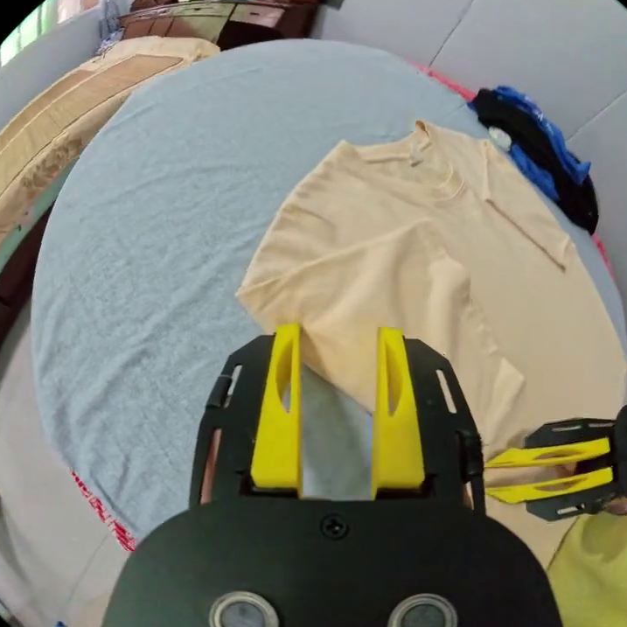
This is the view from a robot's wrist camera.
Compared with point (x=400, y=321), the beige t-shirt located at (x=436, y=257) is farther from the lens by 0.041 m.
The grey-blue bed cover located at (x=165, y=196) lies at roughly 0.240 m from the camera.
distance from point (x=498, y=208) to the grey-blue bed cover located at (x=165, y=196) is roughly 0.504 m
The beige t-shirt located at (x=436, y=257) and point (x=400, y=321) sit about 0.107 m from each other.
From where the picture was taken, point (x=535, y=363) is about 0.253 m away.
